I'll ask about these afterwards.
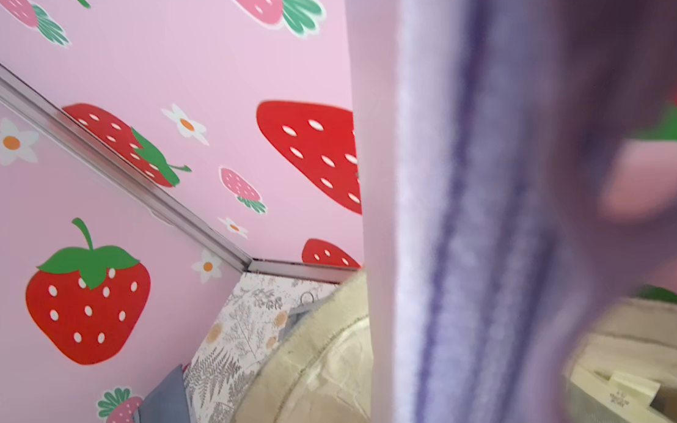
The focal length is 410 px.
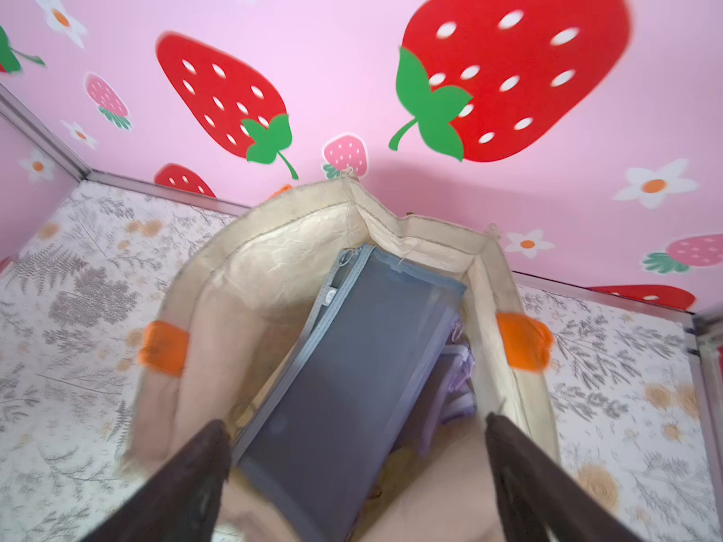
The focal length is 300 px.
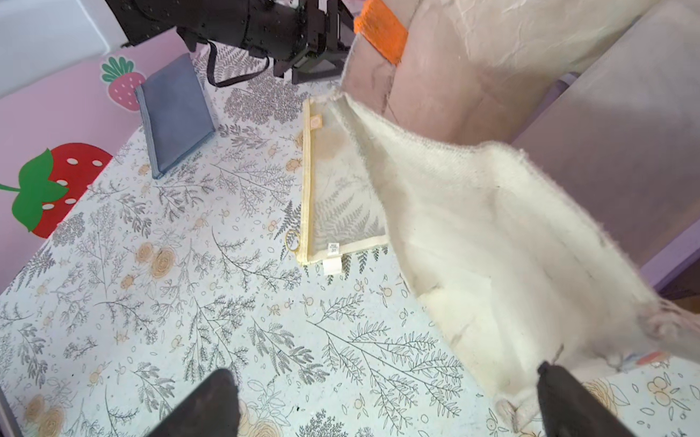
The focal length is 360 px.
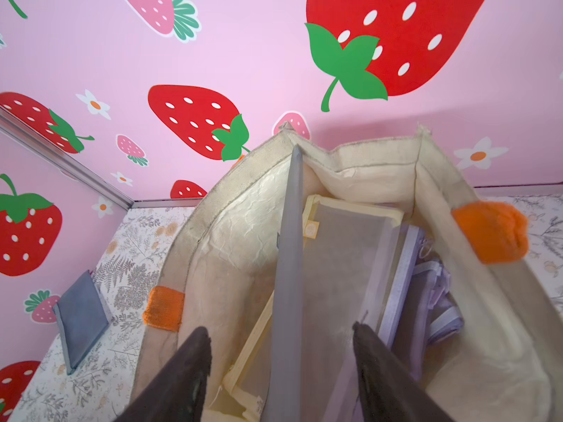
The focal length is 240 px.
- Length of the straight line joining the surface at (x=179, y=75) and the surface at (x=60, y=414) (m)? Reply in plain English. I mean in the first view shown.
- roughly 0.575 meters
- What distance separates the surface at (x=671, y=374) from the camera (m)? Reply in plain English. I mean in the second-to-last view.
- The surface at (x=671, y=374) sits about 0.262 meters away.
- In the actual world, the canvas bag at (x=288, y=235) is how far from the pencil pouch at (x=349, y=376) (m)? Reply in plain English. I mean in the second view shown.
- I get 0.145 meters.
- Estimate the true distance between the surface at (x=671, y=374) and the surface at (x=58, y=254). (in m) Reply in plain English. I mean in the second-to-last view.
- About 0.763 meters apart.
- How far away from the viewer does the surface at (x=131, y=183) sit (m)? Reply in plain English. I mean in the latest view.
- Looks like 0.697 meters.
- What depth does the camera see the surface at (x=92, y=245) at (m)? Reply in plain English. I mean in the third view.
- I'd say 0.578 meters.
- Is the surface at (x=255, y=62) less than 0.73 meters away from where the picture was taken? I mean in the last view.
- yes
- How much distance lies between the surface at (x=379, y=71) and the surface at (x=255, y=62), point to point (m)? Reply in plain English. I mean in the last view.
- roughly 0.163 meters
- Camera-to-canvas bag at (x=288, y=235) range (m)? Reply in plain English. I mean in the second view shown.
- The depth is 0.311 meters.
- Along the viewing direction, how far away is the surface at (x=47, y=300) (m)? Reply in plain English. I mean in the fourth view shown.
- Roughly 0.618 meters from the viewpoint.
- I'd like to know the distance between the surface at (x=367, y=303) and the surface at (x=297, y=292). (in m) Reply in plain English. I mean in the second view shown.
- Roughly 0.114 meters.
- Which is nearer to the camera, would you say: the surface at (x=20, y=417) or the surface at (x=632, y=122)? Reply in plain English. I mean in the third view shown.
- the surface at (x=632, y=122)
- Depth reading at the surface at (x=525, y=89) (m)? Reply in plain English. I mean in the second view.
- Somewhere near 0.283 meters.
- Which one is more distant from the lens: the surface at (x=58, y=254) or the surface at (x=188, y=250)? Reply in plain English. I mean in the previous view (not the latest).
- Looks like the surface at (x=58, y=254).
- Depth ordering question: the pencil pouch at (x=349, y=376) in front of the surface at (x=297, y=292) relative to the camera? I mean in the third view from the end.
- yes
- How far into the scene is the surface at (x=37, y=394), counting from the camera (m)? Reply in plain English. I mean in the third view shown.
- Its depth is about 0.507 meters.
